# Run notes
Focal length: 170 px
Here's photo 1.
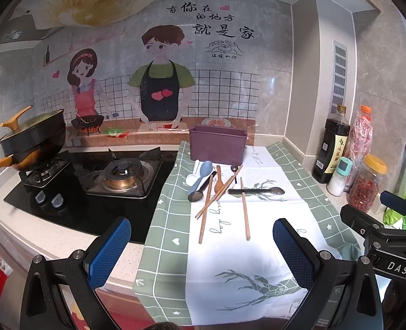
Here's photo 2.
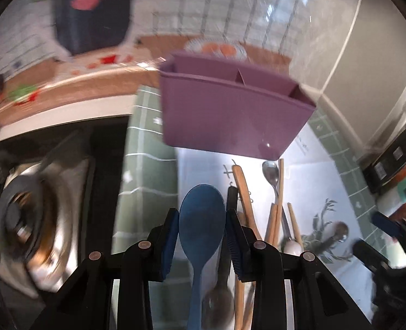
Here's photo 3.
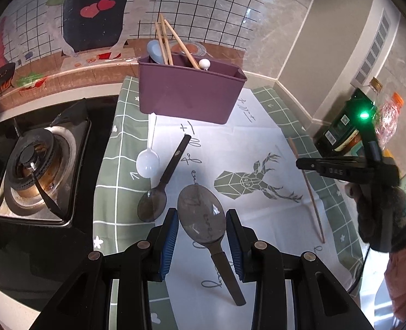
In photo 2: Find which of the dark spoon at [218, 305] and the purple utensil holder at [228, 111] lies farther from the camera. the purple utensil holder
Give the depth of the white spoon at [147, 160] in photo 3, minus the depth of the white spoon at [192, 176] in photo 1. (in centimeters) -24.2 cm
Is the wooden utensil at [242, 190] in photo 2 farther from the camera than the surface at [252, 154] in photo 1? no
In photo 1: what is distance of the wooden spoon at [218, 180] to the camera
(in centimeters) 46.9 cm
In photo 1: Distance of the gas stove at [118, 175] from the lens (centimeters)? 44.7 cm
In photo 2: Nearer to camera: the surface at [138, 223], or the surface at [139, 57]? the surface at [138, 223]
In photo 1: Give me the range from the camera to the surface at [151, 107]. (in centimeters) 64.2 cm
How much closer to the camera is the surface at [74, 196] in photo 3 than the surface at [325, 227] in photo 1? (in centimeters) 11.9 cm
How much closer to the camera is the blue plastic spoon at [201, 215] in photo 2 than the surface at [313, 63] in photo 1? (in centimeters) 26.5 cm
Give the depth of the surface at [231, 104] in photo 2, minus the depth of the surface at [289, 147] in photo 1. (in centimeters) -45.3 cm
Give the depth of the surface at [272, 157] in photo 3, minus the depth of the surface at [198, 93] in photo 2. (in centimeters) 15.4 cm
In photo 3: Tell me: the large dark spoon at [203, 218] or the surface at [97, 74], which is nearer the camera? the large dark spoon at [203, 218]
